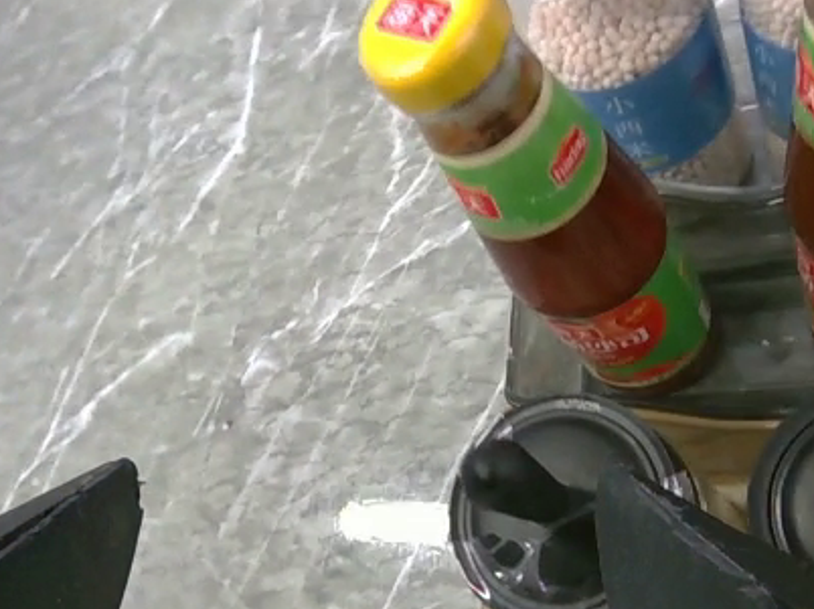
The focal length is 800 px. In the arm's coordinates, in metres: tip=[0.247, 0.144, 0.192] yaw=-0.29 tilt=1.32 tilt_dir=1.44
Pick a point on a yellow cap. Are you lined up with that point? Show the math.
Yellow cap: at (436, 33)
Going straight down, the gripper lands at: (510, 544)
Offset right in the image ≈ 0.024 m (measured in the arm's xy plane; from this camera angle, the point appears left of the landing spot)
Offset up in the image ≈ 0.090 m
Image right, in the arm's axes = (cos(yaw), sin(yaw)) = (cos(-0.29), sin(-0.29)) = (0.958, -0.286)
Image up, in the arm's axes = (-sin(yaw), cos(yaw)) = (0.286, 0.958)
Move = offset right × image right + offset up × image up = 0.024 × (0.958, -0.286) + 0.090 × (0.286, 0.958) = (0.049, 0.079) m
Target = tip + move = (0.247, 0.144) + (0.049, 0.079) = (0.296, 0.223) m
Distance to move = √(0.049² + 0.079²) = 0.093 m
Lined up (within 0.02 m)? 0.093 ≥ 0.02, so no
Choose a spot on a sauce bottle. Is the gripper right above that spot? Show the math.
Sauce bottle: at (565, 215)
Going straight down, the gripper lands at: (510, 544)
Offset right in the image ≈ 0.027 m
Offset up in the image ≈ 0.080 m
Image right, in the arm's axes = (cos(yaw), sin(yaw)) = (cos(-0.29), sin(-0.29)) = (0.958, -0.286)
Image up, in the arm's axes = (-sin(yaw), cos(yaw)) = (0.286, 0.958)
Move = offset right × image right + offset up × image up = 0.027 × (0.958, -0.286) + 0.080 × (0.286, 0.958) = (0.049, 0.069) m
Target = tip + move = (0.247, 0.144) + (0.049, 0.069) = (0.296, 0.213) m
Distance to move = √(0.049² + 0.069²) = 0.085 m
Lined up (within 0.02 m)? 0.085 ≥ 0.02, so no
